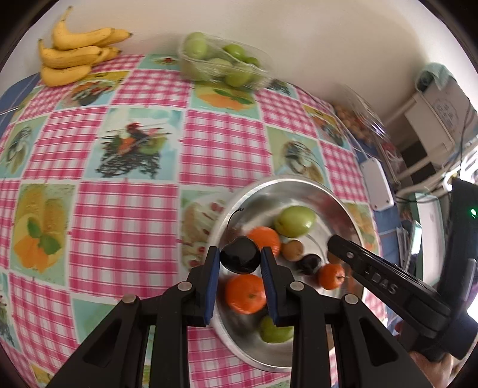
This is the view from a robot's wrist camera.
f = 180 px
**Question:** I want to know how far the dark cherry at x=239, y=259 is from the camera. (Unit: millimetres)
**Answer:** 119 millimetres

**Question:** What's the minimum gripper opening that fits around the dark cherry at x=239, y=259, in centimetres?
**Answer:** 2.6 centimetres

